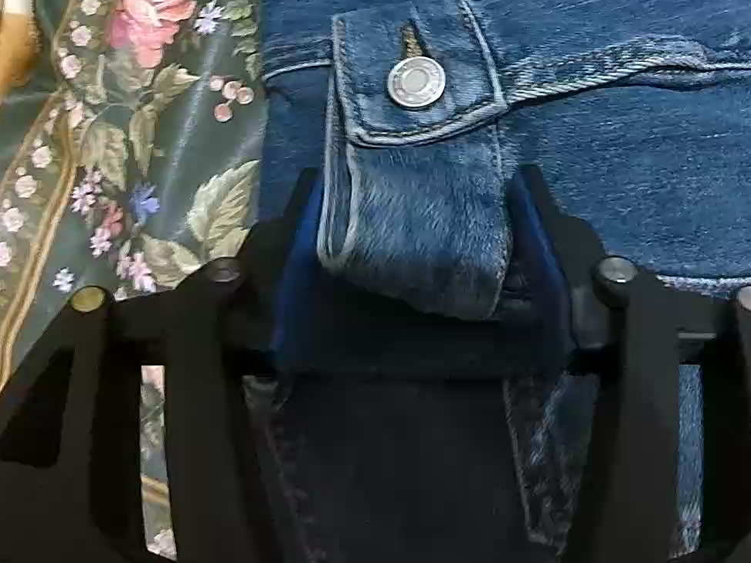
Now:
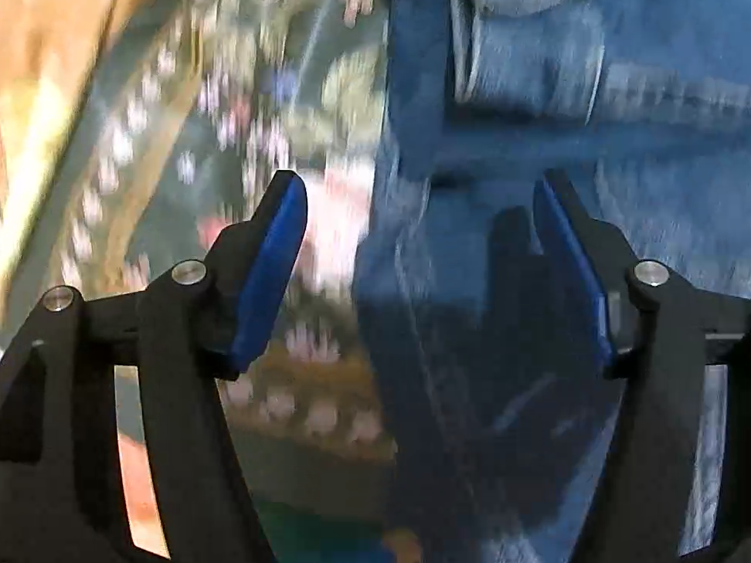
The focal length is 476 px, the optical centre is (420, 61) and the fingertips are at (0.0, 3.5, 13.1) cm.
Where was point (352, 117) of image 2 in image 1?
[222, 241]
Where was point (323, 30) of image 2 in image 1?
[195, 125]
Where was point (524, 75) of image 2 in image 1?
[415, 240]
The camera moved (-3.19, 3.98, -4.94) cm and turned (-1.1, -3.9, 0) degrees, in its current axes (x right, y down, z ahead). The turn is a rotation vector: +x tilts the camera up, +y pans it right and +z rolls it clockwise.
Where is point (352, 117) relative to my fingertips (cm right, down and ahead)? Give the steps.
Match in image 1: (222, 241)
Lens distortion: too large to triangulate
Estimated depth ≈ 21.1 cm
Right of the camera = (x - centre x) * depth / focal length = (352 - 420) * 21.1 / 476 = -3.0 cm
Down from the camera = (y - centre y) * depth / focal length = (117 - 61) * 21.1 / 476 = 2.5 cm
Offset = (right, down, depth) - fingertips = (-3.0, 2.5, 21.1) - (0.0, 3.5, 13.1) = (-3.0, -1.0, 8.0) cm
Between the fingers? no
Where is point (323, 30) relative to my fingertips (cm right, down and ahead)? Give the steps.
Match in image 1: (195, 125)
Lens distortion: too large to triangulate
Estimated depth ≈ 23.1 cm
Right of the camera = (x - centre x) * depth / focal length = (323 - 420) * 23.1 / 476 = -4.7 cm
Down from the camera = (y - centre y) * depth / focal length = (30 - 61) * 23.1 / 476 = -1.5 cm
Offset = (right, down, depth) - fingertips = (-4.7, -1.5, 23.1) - (0.0, 3.5, 13.1) = (-4.7, -5.0, 10.0) cm
Between the fingers? no
